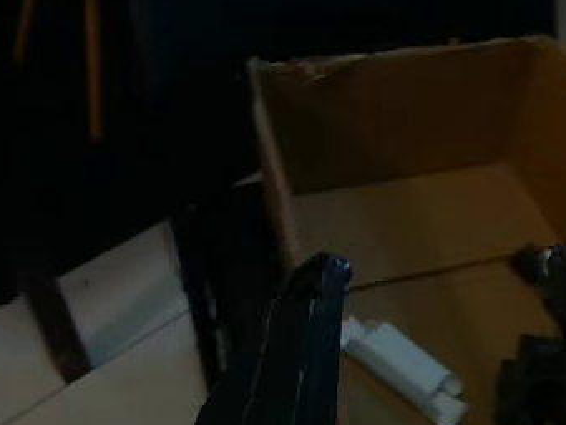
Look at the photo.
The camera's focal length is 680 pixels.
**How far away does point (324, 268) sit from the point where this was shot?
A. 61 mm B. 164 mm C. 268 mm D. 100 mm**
D. 100 mm

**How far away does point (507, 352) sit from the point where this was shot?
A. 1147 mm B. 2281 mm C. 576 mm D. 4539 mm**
C. 576 mm

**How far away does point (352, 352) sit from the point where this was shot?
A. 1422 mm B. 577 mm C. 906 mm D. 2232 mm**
B. 577 mm

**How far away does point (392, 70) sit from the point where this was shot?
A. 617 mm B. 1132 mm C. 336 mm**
A. 617 mm

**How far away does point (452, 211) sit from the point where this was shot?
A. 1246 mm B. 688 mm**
B. 688 mm

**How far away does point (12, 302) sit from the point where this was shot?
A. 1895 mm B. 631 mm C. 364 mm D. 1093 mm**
D. 1093 mm

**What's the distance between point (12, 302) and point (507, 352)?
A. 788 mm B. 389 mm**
A. 788 mm

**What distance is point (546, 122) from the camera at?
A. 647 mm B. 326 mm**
A. 647 mm

